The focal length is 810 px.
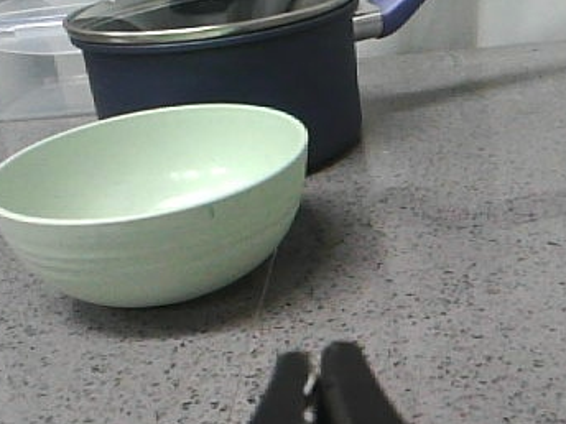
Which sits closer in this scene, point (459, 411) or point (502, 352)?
point (459, 411)

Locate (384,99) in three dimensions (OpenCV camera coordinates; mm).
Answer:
(71, -80, 567)

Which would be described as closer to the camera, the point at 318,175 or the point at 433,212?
the point at 433,212

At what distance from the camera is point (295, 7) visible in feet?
1.420

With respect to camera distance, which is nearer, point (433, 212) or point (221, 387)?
point (221, 387)

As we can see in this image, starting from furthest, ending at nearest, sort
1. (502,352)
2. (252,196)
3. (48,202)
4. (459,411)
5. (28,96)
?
(28,96), (48,202), (252,196), (502,352), (459,411)

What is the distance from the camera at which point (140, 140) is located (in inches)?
15.89

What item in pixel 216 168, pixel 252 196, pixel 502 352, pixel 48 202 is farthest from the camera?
pixel 216 168

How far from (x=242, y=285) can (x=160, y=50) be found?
5.39 inches

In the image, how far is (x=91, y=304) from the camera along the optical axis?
1.146 feet

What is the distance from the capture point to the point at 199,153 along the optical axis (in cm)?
40.5

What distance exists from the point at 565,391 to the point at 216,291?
0.149m

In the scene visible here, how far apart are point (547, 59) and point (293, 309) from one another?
37.9 centimetres

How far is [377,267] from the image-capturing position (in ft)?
1.134

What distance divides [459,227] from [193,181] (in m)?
0.133

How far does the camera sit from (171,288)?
0.308 m

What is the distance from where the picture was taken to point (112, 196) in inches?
15.56

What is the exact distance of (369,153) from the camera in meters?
0.472

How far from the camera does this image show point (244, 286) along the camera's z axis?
346 millimetres

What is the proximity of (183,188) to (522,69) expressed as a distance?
30.6 centimetres

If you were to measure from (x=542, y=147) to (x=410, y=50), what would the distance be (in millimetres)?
260

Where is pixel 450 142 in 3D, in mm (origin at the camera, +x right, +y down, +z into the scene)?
(98, -41, 473)

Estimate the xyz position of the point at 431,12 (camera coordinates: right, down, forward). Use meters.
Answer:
(0.125, -0.168, 0.671)
